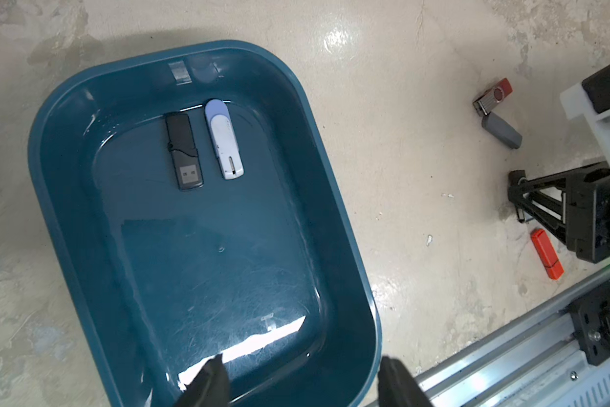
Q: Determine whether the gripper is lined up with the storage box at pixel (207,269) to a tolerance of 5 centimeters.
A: no
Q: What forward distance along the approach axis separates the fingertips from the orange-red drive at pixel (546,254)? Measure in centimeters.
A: 24.2 centimeters
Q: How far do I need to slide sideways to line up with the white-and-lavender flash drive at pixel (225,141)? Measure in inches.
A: left 2.5 inches
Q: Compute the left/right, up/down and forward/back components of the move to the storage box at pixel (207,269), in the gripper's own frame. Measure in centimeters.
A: left 7.7 centimeters, down 7.7 centimeters and forward 13.8 centimeters
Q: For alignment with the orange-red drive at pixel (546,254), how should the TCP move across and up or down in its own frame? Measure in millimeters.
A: right 274 millimeters and down 143 millimeters
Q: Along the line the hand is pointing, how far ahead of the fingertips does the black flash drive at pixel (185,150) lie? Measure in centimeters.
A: 17.1 centimeters
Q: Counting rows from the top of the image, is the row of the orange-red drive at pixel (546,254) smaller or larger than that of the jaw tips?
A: smaller
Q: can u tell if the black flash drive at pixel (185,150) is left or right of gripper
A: left
